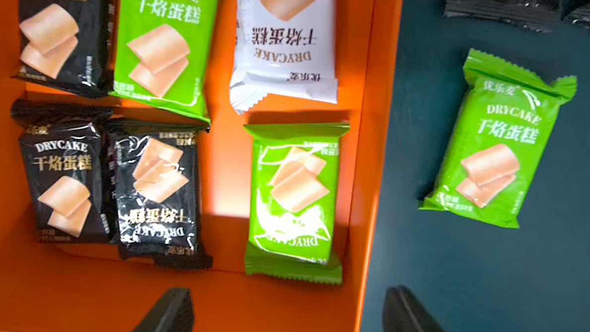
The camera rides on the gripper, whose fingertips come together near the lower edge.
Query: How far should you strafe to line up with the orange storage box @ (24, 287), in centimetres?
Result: 13.7 left
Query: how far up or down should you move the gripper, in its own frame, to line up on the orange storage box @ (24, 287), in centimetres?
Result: 6.2 down
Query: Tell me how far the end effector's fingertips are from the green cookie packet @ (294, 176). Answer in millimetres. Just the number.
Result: 82
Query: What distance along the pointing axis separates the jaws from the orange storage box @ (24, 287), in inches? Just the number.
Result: 2.3
